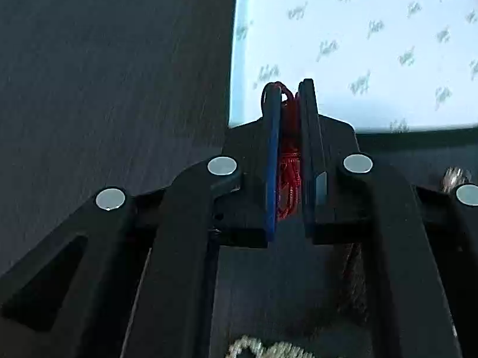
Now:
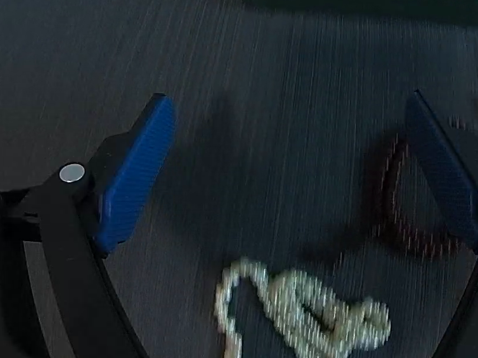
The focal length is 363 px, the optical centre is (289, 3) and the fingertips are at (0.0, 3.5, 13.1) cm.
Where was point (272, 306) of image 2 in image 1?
out of view
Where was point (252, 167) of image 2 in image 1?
[244, 272]
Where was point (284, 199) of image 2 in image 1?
[270, 291]
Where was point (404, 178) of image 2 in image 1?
[360, 270]
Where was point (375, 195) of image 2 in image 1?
[338, 284]
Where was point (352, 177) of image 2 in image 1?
[319, 272]
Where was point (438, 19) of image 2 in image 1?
[386, 147]
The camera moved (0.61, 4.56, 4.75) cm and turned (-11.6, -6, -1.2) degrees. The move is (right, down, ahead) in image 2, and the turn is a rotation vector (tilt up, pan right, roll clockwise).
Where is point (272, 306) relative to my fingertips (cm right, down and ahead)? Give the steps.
Match in image 1: out of view, so can't triangulate
Depth ≈ 10.7 cm
Right of the camera ≈ -0.7 cm
Down from the camera ≈ 12.1 cm
From the fingertips = (right, down, depth) − fingertips = (-0.7, 12.1, 10.7) − (0.0, 3.5, 13.1) = (-0.7, 8.6, -2.4) cm
Would closing now pinch that exact spot? no
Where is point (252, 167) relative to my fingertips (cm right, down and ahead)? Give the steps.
Match in image 1: (244, 272)
Lens distortion: too large to triangulate
Depth ≈ 14.8 cm
Right of the camera ≈ -1.6 cm
Down from the camera ≈ 7.3 cm
From the fingertips = (right, down, depth) − fingertips = (-1.6, 7.3, 14.8) − (0.0, 3.5, 13.1) = (-1.6, 3.8, 1.7) cm
Would closing now pinch that exact spot? no
